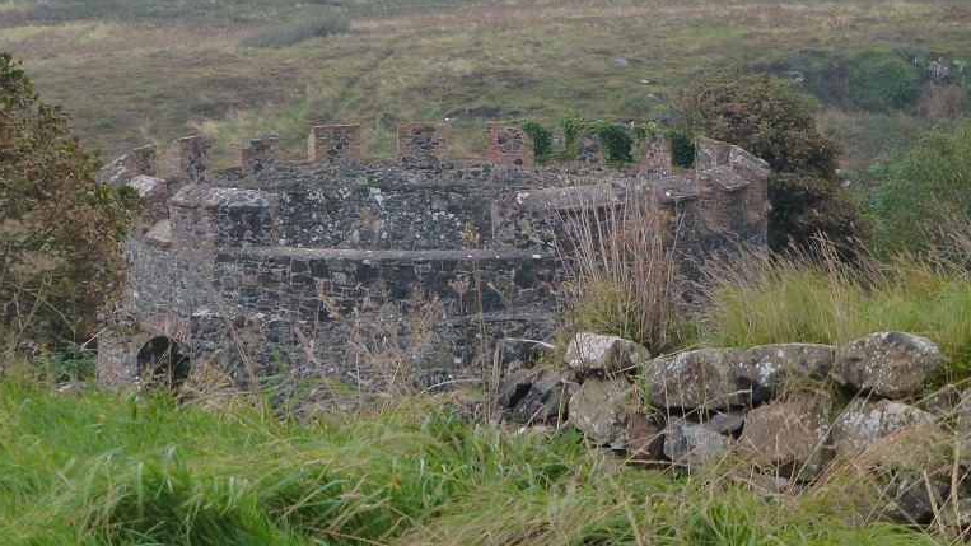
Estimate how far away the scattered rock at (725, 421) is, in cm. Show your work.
Edges: (708, 422), (744, 422)
Actual size: about 11.4 cm
Size in pixels = 744 - 708 = 36 px
Focal length: about 3900 px
Depth = focal length * actual size / size in pixels = 3900 * 11.4 / 36 = 1235.0 cm
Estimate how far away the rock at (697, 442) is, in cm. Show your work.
Edges: (663, 442), (731, 442)
Actual size: about 21.4 cm
Size in pixels = 731 - 663 = 68 px
Depth = focal length * actual size / size in pixels = 3900 * 21.4 / 68 = 1227.4 cm
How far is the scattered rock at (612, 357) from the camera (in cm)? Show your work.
Edges: (567, 345), (650, 357)
Actual size: about 27.3 cm
Size in pixels = sqrt((650 - 567)^2 + (357 - 345)^2) = 84 px
Depth = focal length * actual size / size in pixels = 3900 * 27.3 / 84 = 1267.5 cm
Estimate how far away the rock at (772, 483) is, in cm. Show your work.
Edges: (745, 479), (793, 488)
Actual size: about 17.3 cm
Size in pixels = sqrt((793 - 745)^2 + (488 - 479)^2) = 49 px
Depth = focal length * actual size / size in pixels = 3900 * 17.3 / 49 = 1376.9 cm
